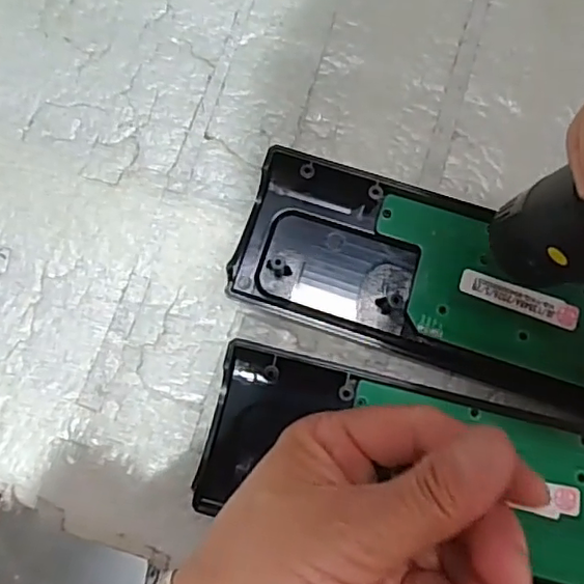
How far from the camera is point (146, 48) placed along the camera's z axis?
0.919 feet

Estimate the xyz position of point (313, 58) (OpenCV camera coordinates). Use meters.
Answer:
(0.011, -0.114, 0.280)

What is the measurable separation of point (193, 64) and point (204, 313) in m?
0.120

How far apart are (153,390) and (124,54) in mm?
160

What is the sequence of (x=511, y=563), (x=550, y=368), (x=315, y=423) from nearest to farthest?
1. (x=511, y=563)
2. (x=315, y=423)
3. (x=550, y=368)

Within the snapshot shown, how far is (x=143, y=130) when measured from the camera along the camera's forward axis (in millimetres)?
278

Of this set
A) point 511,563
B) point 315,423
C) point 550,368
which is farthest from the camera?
point 550,368

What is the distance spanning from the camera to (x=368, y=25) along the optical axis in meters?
0.282

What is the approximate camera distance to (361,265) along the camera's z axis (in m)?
0.271

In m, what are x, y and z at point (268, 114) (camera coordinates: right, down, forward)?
(-0.011, -0.085, 0.276)

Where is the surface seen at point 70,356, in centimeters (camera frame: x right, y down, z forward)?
(-9.7, 2.6, 26.8)

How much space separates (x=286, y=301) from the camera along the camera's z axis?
267mm

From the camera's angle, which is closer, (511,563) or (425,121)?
(511,563)

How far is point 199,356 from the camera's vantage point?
27.0cm

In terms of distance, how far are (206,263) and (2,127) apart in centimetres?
12.0

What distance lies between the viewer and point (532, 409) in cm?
26.3

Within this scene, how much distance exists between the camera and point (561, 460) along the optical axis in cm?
25.4

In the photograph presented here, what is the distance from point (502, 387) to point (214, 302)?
12.9 centimetres

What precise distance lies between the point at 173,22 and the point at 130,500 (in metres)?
0.219

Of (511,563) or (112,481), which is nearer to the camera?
(511,563)

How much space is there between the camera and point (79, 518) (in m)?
0.266

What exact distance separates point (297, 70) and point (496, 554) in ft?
0.695

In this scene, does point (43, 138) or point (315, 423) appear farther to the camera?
point (43, 138)
